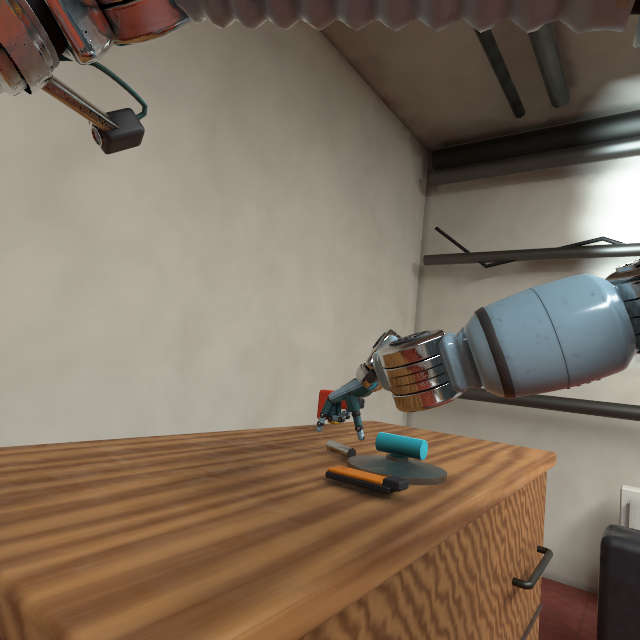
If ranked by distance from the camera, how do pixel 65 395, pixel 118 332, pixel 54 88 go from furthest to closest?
pixel 118 332 → pixel 65 395 → pixel 54 88

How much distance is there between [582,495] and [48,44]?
295.4cm

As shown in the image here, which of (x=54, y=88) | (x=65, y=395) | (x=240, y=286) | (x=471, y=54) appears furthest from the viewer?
(x=471, y=54)

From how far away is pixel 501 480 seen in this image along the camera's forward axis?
0.870m

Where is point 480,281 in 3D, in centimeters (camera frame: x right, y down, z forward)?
(102.6, -24.6, 297.3)

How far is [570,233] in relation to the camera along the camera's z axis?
271.1cm

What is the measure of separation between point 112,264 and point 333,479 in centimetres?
102.9

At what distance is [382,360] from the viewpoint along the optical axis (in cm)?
61.1

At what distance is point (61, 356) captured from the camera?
128.3cm

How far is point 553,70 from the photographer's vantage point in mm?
2182

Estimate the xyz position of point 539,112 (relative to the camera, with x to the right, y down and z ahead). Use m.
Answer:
(1.269, -1.199, 2.686)

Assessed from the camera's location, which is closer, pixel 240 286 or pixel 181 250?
pixel 181 250

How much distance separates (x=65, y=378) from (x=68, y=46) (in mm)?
1273

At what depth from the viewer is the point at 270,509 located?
559 mm

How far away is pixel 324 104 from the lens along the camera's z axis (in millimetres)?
2263

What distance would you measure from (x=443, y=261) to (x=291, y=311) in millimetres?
1299

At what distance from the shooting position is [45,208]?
4.067ft

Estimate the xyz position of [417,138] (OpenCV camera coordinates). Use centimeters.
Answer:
(65.5, -121.9, 312.2)

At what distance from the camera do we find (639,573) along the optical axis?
160.5 cm

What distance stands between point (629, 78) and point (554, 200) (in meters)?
0.689

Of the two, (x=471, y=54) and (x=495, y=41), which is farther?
(x=471, y=54)

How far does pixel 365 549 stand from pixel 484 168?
284.2 centimetres
